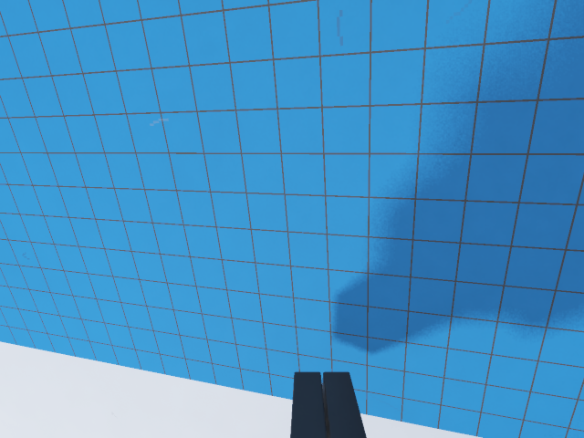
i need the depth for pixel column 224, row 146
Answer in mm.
About 106 millimetres from the camera.
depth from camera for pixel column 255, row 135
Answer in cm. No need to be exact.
Close to 10 centimetres.
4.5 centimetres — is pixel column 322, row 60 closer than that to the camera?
Nope
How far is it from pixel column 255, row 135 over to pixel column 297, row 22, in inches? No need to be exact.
Around 1 inch, point to point.
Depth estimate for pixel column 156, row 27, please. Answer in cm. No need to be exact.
It's roughly 10 centimetres from the lens.
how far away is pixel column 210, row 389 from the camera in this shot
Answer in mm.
Depth: 152 millimetres.
